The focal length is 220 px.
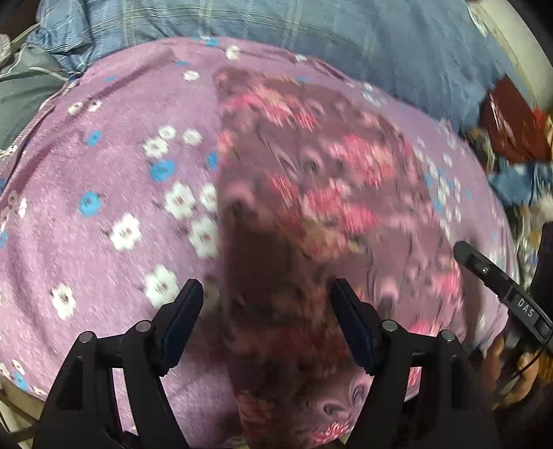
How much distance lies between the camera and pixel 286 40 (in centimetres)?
27.7

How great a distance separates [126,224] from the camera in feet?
0.391

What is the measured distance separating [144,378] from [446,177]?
1.337ft

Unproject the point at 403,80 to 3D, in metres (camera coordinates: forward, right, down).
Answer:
(0.326, 0.268, -0.298)

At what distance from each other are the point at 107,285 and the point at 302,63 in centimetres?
41.3

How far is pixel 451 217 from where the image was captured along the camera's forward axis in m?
0.231

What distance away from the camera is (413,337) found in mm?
64

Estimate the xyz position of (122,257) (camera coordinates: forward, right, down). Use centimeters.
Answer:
(11.1, -9.6, 2.1)

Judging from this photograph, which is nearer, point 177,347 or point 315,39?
point 177,347

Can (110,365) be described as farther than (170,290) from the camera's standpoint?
No

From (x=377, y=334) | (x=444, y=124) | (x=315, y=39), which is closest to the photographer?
(x=377, y=334)

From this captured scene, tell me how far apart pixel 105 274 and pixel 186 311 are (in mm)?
70

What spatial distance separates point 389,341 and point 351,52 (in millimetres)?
437

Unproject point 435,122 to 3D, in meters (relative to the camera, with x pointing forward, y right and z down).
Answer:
(0.386, 0.389, -0.247)

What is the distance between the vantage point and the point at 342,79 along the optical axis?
33.8 centimetres

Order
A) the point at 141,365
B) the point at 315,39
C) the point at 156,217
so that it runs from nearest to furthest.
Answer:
the point at 141,365 < the point at 156,217 < the point at 315,39

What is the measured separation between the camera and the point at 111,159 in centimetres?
12.9

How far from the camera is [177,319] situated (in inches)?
2.99

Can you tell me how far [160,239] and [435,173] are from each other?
0.357 m

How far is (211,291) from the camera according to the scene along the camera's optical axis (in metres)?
0.123

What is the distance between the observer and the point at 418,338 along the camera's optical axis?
6.4cm

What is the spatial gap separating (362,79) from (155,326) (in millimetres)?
471

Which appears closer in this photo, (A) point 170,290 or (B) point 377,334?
(B) point 377,334
